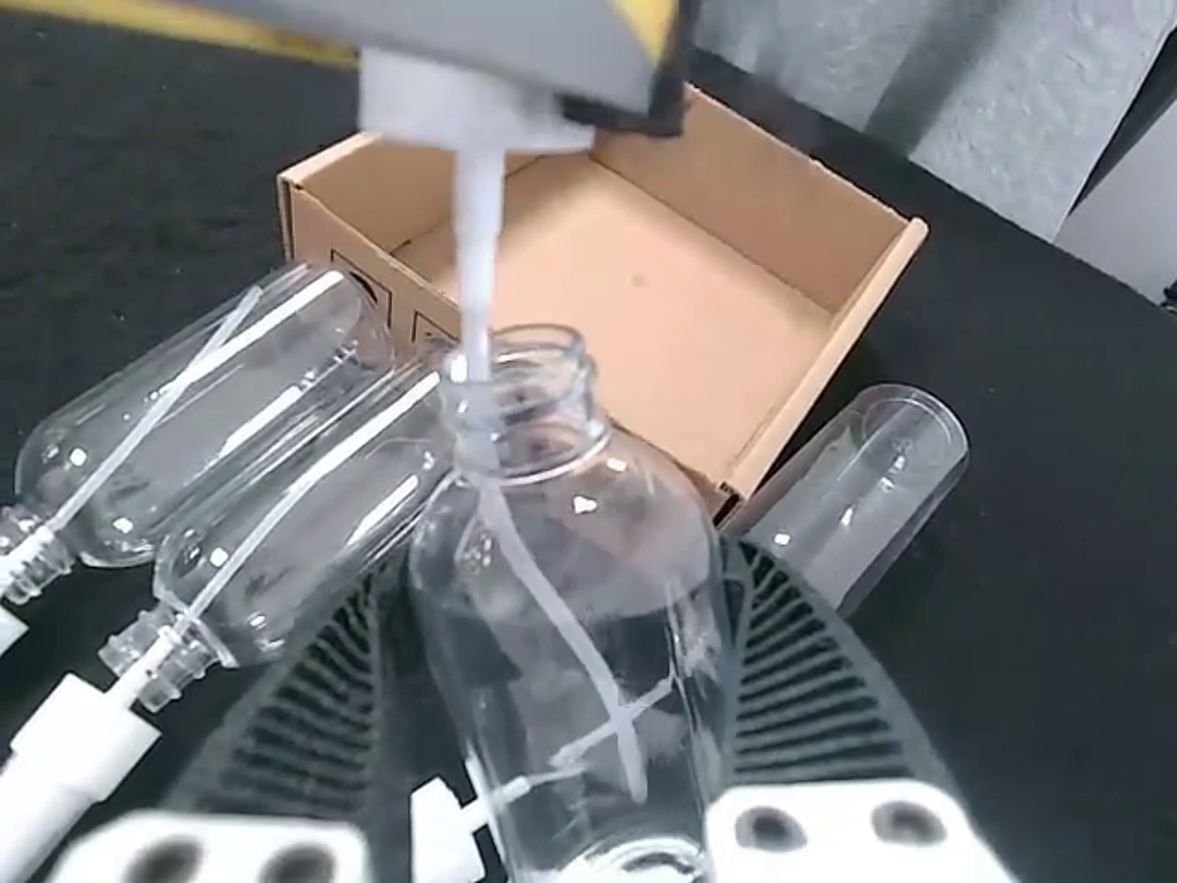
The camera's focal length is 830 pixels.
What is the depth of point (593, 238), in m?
0.313
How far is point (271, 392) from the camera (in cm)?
20.8
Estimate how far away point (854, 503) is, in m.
0.238
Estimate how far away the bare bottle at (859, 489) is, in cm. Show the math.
True size ≈ 4.0 cm
Endpoints: (805, 444), (914, 534)
Size in pixels = √((914 − 805)² + (534 − 444)²) = 141 px
Depth = focal length × true size ÷ size in pixels = 830 × 4.0 ÷ 141 = 23.5 cm
